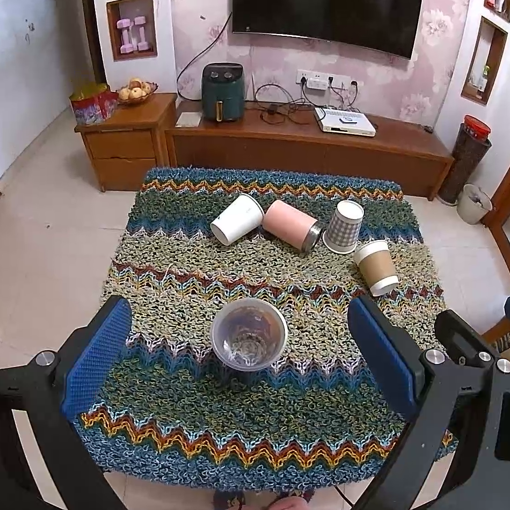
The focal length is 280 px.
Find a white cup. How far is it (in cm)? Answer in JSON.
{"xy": [236, 219], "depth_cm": 51.3}
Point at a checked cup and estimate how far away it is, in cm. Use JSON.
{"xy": [345, 220], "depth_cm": 48.1}
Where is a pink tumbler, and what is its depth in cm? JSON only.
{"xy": [291, 225], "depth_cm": 50.5}
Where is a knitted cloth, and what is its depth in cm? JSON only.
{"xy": [189, 408], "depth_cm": 33.8}
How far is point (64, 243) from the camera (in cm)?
134.6
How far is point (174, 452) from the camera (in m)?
0.288
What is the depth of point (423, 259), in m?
0.511
